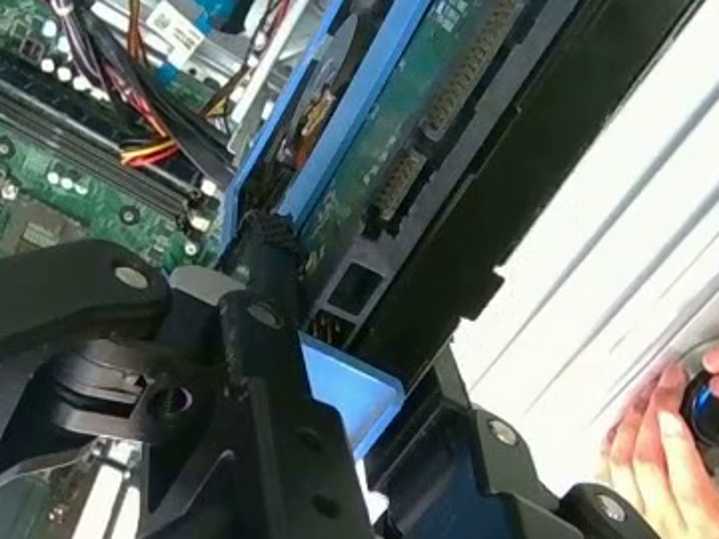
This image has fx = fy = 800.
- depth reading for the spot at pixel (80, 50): 34.2cm
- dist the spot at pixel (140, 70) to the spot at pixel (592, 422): 35.3cm
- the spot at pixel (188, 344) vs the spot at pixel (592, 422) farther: the spot at pixel (592, 422)
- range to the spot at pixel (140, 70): 34.8cm
